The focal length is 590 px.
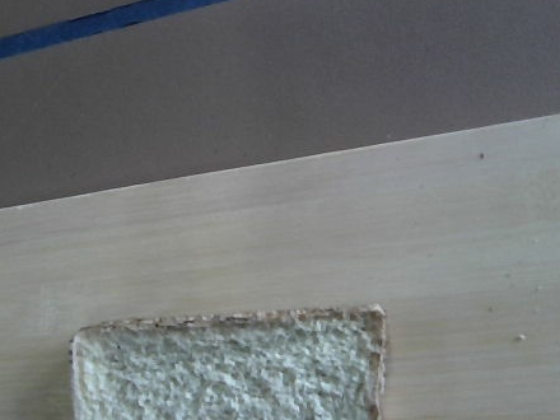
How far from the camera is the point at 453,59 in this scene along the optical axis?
22.7cm

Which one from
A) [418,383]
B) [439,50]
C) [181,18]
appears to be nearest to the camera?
[418,383]

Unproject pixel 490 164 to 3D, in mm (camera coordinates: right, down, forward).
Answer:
(73, -16, 210)

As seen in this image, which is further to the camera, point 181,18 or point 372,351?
point 181,18

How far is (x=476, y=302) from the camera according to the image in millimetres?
203

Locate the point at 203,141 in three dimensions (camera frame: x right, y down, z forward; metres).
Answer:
(-0.032, -0.028, 0.244)

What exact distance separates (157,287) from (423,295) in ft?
0.327

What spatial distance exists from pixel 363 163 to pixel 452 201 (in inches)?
1.34

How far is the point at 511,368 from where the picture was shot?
0.650 ft

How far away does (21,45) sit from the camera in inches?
10.61

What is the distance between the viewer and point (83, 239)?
23.8cm

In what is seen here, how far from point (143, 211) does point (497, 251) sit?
133mm

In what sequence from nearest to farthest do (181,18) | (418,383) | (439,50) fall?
(418,383), (439,50), (181,18)

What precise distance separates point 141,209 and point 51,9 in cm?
11.0

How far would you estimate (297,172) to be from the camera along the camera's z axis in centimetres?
22.4

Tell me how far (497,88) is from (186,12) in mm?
131

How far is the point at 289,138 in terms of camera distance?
0.236 meters

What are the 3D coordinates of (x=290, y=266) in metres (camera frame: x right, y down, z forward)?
(0.004, 0.021, 0.218)

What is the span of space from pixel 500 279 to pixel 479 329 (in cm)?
1.8

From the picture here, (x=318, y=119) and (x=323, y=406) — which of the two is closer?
(x=323, y=406)

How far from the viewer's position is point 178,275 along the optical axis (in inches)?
8.92

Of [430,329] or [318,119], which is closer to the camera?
[430,329]

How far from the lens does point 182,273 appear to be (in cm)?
22.6
